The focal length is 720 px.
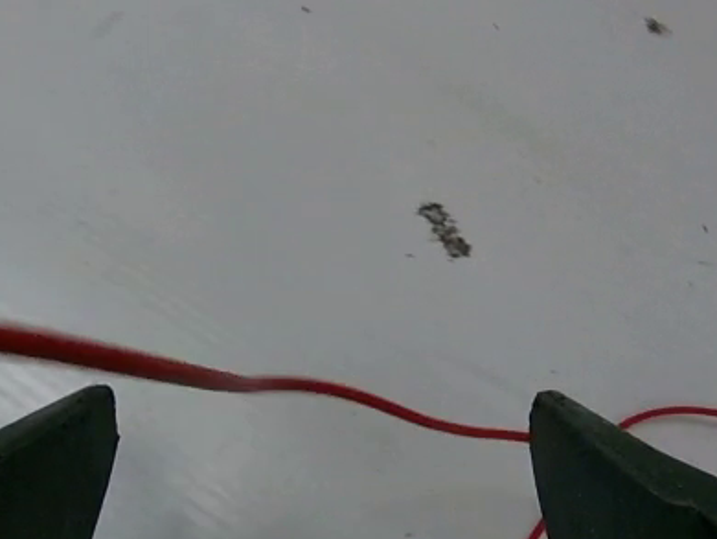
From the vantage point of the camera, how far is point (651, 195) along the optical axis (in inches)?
12.86

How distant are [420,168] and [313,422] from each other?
0.394ft

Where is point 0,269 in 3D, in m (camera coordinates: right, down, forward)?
(-0.134, 0.000, 0.267)

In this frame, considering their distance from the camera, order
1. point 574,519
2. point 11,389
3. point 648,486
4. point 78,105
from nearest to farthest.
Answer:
1. point 648,486
2. point 574,519
3. point 11,389
4. point 78,105

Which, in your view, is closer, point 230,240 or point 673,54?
point 230,240

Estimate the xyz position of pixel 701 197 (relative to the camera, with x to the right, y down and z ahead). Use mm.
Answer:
(155, -32, 330)

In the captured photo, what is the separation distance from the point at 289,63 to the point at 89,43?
0.285 ft

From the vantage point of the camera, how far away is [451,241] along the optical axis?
0.30m

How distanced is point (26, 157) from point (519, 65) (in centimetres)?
22.2

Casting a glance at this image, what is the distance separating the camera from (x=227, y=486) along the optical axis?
24.7 cm

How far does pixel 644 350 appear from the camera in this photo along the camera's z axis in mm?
293

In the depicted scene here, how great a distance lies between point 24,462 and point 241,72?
244 millimetres

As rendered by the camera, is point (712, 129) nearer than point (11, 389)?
No

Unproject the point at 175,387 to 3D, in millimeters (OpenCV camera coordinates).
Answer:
(-66, 43, 258)

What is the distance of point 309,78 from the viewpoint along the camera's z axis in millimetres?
325

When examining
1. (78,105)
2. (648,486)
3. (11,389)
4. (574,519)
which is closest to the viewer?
(648,486)

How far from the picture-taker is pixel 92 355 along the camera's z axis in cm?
25.5

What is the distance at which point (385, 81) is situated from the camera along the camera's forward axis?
0.33 metres

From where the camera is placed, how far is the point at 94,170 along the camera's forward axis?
290 mm

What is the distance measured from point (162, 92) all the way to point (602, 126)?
0.20 m

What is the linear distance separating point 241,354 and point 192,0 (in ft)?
0.56

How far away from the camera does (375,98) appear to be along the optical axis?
0.33 meters

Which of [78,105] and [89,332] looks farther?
[78,105]
